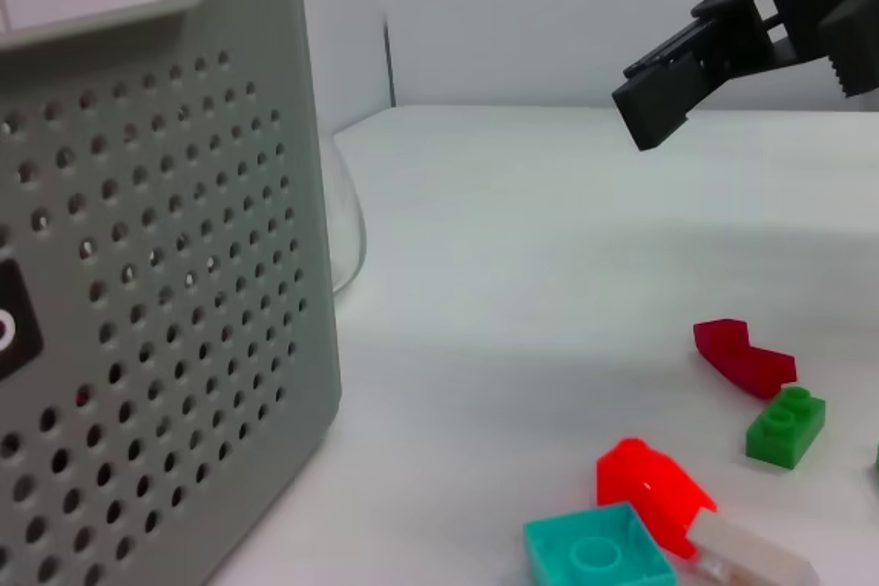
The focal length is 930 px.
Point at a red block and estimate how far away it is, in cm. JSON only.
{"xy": [635, 474], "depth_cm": 26.9}
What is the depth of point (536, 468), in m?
0.307
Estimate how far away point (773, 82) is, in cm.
75.3
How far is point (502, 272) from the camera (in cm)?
46.5
